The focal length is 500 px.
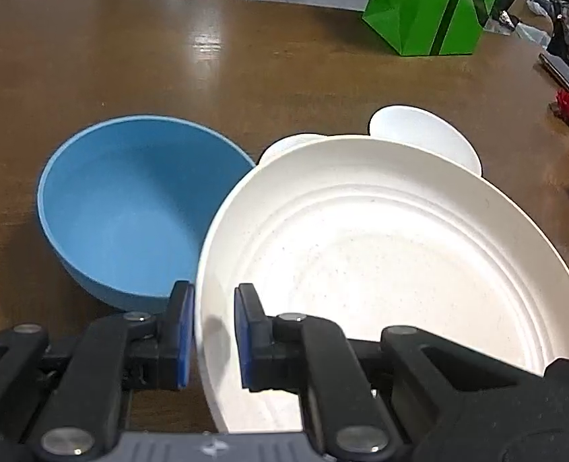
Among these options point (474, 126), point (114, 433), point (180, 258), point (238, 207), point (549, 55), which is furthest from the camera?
point (549, 55)

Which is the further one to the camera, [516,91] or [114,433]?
[516,91]

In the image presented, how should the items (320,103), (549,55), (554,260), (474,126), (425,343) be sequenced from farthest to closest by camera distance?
1. (549,55)
2. (474,126)
3. (320,103)
4. (554,260)
5. (425,343)

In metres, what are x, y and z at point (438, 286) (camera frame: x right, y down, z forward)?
(0.071, 0.026, 0.225)

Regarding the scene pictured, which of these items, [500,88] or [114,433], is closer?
[114,433]

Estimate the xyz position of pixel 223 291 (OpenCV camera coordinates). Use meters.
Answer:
(-0.021, 0.021, 0.173)

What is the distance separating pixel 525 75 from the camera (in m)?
0.759

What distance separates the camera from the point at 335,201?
220mm

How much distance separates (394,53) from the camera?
0.665 meters

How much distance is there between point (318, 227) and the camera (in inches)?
8.36

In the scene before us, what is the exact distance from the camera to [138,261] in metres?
0.349

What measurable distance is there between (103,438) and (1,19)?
23.87 inches

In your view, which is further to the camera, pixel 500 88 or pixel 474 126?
pixel 500 88

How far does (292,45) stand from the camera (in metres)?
0.606

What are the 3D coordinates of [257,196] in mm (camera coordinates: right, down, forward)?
(-10, -13, 193)

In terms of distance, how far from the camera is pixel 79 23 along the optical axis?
1.725ft

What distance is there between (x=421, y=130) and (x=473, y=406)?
0.438 meters

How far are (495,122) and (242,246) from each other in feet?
1.798

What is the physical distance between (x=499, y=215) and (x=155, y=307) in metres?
0.188

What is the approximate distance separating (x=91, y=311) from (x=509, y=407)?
301 mm

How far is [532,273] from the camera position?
0.234 meters

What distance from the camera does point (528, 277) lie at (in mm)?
235

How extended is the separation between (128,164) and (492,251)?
0.254 meters
